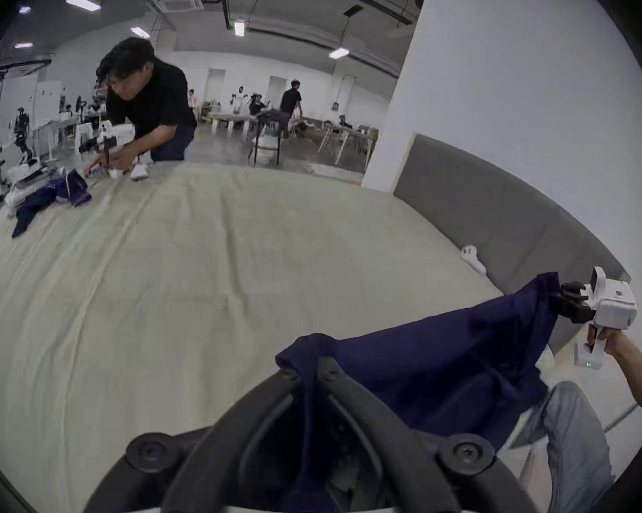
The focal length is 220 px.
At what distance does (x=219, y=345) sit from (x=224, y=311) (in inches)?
2.19

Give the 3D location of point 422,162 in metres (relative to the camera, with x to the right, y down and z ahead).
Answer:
(0.520, -0.484, 1.005)

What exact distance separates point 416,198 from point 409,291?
763 millimetres

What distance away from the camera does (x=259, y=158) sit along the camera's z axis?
9.356ft

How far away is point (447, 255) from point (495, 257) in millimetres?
213

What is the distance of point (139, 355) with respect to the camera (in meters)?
0.19

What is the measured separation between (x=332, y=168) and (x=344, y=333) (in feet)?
12.19

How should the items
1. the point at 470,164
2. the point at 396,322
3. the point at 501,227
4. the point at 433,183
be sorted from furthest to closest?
the point at 433,183 → the point at 470,164 → the point at 501,227 → the point at 396,322

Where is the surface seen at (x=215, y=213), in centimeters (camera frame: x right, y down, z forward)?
(-25.4, -10.7, 49.3)

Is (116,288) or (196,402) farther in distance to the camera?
(116,288)

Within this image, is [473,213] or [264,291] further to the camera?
[473,213]

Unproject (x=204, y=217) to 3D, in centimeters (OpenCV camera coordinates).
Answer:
(-26.9, -9.3, 46.6)

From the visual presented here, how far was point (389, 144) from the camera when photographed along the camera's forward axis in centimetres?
136.9

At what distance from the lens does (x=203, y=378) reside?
0.666 ft

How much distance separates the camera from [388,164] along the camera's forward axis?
138.2 centimetres

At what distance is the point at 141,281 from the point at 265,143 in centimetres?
298.2

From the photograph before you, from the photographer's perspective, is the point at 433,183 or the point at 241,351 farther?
the point at 433,183

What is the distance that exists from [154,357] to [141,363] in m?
0.02

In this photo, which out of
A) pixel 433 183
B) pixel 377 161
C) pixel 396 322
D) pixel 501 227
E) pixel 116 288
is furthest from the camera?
pixel 377 161

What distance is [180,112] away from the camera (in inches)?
31.78

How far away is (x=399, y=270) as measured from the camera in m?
0.52

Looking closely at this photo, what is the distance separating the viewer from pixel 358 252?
53.0 centimetres

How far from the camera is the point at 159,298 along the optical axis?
0.867 ft
